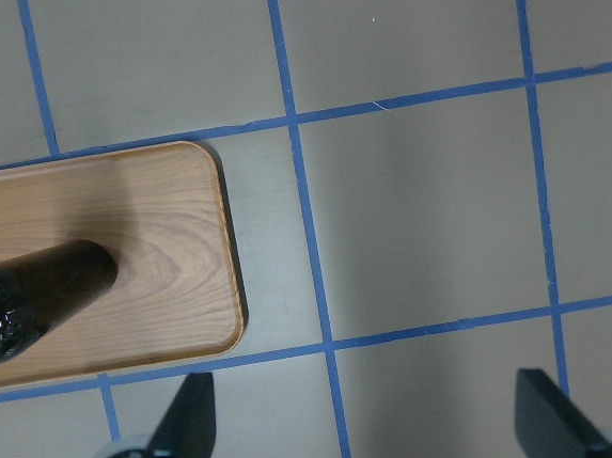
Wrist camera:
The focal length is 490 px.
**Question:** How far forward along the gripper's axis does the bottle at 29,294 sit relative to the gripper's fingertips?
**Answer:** About 7.9 inches.

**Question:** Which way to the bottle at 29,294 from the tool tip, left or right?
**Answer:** Hmm, left.

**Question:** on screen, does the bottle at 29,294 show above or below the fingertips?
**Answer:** In the camera image, the bottle at 29,294 is above the fingertips.

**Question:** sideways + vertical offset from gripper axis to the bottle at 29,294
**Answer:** The gripper should go 9.0 inches to the left and 1.1 inches down.

